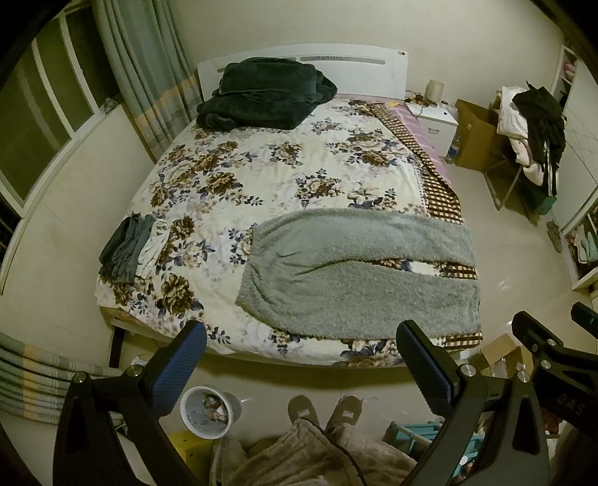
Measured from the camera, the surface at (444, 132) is 144.3 centimetres away.
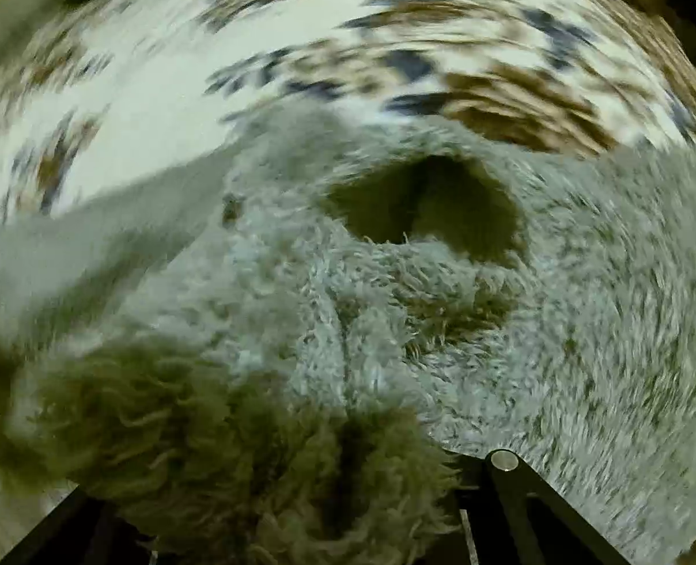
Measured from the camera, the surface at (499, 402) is 9.4 centimetres away.
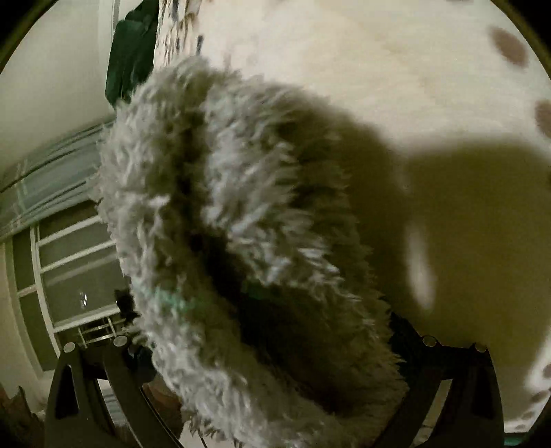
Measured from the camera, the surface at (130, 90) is 71.1 centimetres away.
